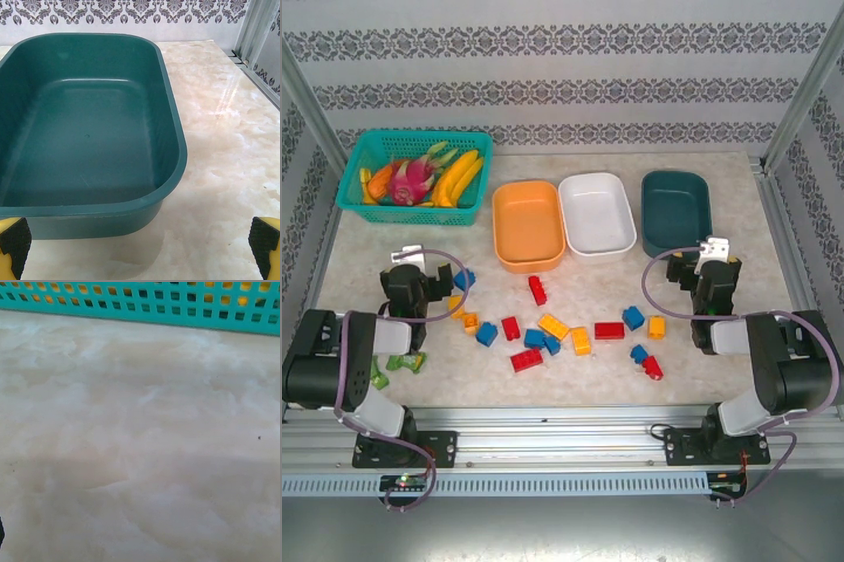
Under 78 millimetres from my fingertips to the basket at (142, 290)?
No.
